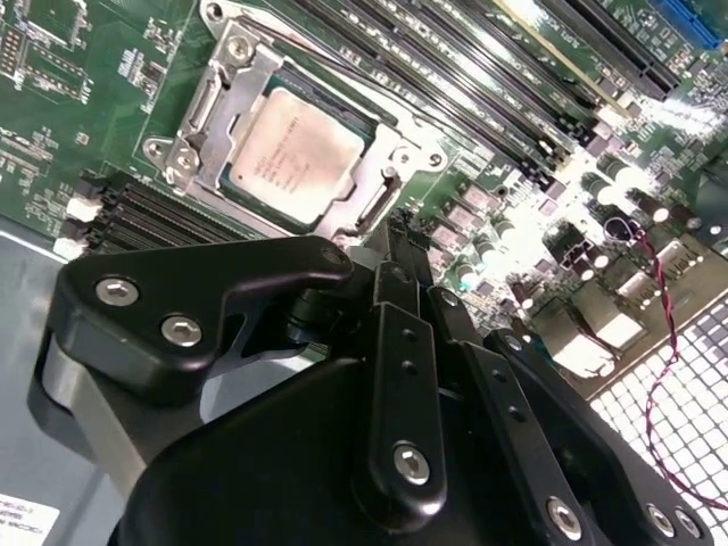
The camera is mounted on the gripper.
The cpu cover @ (217, 96) is at a depth of one hundred fifty-nine millimetres.
The z-distance from the camera to pixel (184, 31) is one hundred fifty-three millimetres.
From the viewpoint of this photo, pixel (229, 118) is one hundred sixty-two millimetres away.
From pixel (90, 32) to the cpu cover @ (217, 96) it is forty-seven millimetres.
The distance from the camera to pixel (49, 468) comes out to one hundred thirty-four millimetres.
Looking through the camera, pixel (291, 35) is about one hundred fifty-three millimetres away.
Measured from the camera, pixel (572, 253) is one hundred ninety-two millimetres away.
